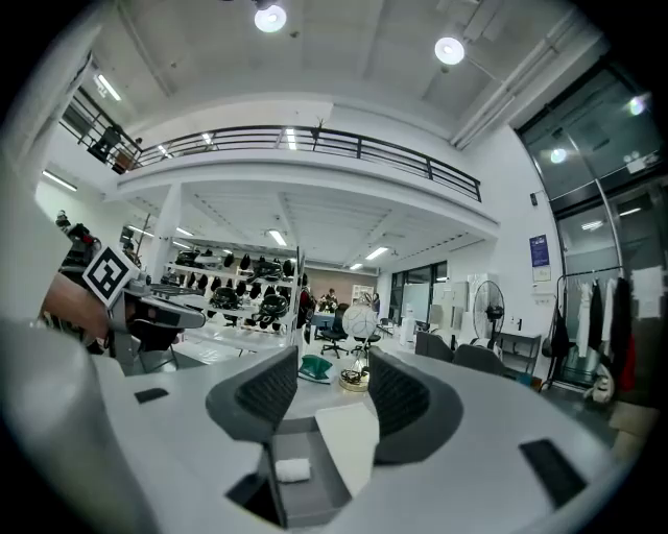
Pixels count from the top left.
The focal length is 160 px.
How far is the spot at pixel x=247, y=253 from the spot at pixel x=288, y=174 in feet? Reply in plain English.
Best guess: 4.4ft.

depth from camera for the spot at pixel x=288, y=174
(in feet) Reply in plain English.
The camera is 5.7ft from the spot at pixel x=288, y=174.

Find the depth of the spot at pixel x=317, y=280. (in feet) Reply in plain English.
The spot at pixel x=317, y=280 sits about 20.0ft away.

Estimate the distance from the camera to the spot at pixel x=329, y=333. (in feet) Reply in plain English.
Close to 11.2ft.

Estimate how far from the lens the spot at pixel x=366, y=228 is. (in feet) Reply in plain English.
11.1ft from the camera.

